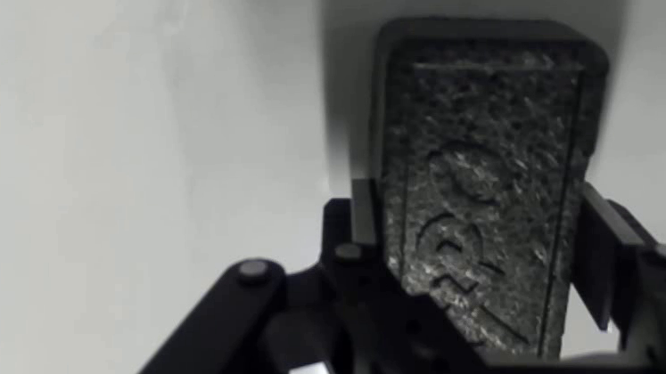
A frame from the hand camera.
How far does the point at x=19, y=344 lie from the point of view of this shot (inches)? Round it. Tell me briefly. Approximately 8 inches.
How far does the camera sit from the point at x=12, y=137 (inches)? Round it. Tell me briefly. I'd estimate 6 inches.
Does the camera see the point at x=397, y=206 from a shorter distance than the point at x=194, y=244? Yes.
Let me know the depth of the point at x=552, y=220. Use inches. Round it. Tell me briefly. Depth: 6 inches.
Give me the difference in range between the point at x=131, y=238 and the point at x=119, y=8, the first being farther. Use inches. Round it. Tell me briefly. By about 1 inch.
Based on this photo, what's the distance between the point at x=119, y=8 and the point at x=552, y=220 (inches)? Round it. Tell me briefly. Around 5 inches, point to point.
